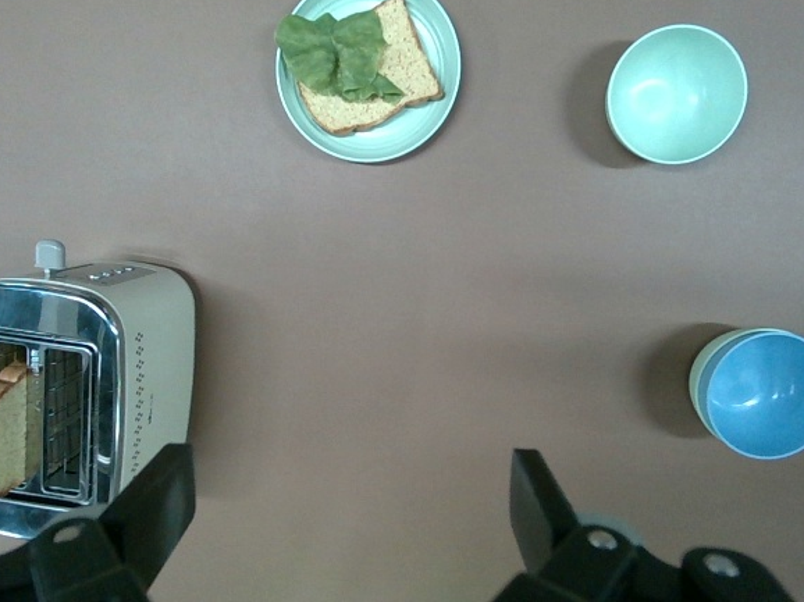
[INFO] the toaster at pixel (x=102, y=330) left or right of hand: Left
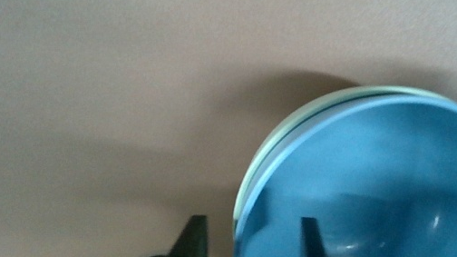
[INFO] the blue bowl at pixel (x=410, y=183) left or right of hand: Right
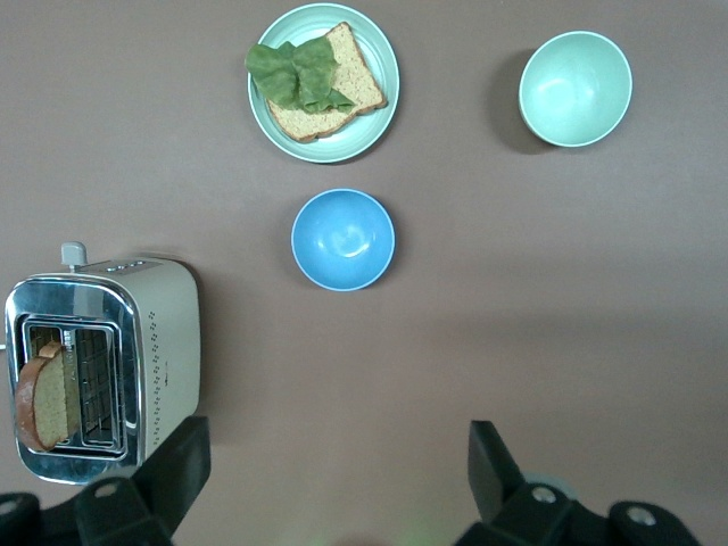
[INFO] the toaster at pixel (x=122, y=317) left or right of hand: Left
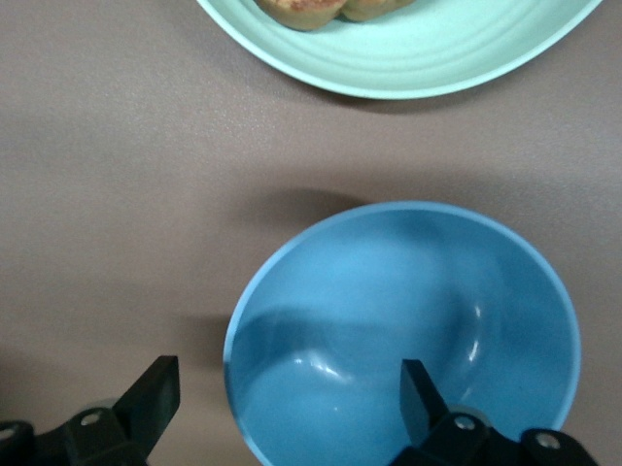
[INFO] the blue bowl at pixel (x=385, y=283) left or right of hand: Right
